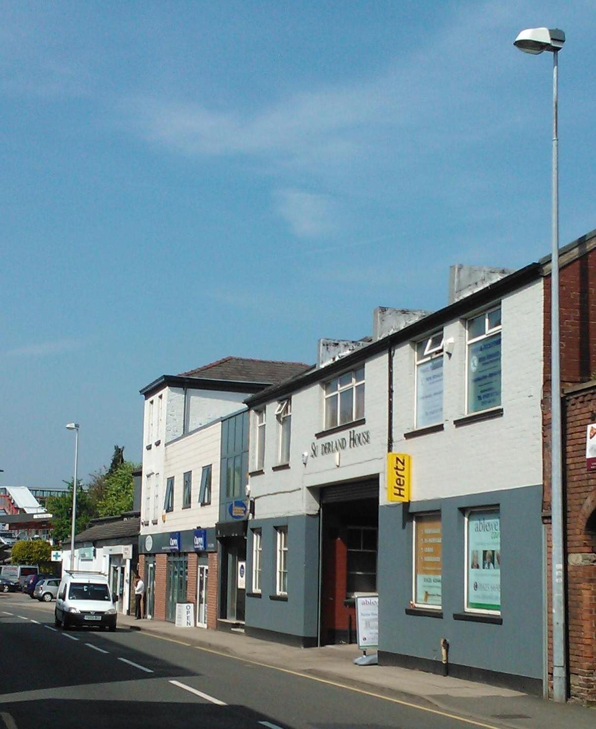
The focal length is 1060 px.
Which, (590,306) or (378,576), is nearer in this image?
(590,306)

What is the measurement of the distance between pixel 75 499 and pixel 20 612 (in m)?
7.13

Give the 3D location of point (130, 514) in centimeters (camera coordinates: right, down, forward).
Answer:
(-937, 835, 5922)

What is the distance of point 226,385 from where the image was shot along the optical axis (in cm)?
4716

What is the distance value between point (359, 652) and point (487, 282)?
9623 mm

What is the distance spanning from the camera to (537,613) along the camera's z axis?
1702 cm

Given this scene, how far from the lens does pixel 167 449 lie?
149 feet

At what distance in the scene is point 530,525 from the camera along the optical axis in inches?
687

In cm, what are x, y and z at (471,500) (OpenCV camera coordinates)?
(319, 249, 1948)

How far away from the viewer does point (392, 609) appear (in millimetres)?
22453

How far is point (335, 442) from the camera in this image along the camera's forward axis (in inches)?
1035

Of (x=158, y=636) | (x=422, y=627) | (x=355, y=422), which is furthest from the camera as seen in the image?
(x=158, y=636)

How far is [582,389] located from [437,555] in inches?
234

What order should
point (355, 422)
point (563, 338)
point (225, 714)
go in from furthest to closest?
point (355, 422)
point (563, 338)
point (225, 714)

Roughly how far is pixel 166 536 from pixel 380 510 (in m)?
21.8

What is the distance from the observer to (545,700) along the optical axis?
53.4 ft

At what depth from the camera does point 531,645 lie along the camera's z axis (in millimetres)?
17062

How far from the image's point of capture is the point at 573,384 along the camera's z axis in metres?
17.3

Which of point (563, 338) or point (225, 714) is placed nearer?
point (225, 714)

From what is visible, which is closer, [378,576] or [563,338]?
[563,338]

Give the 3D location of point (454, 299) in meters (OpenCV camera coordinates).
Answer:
(3.24, -1.35, 22.00)

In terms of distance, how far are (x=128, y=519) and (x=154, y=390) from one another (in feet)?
42.9

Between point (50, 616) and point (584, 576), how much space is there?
34.0 m
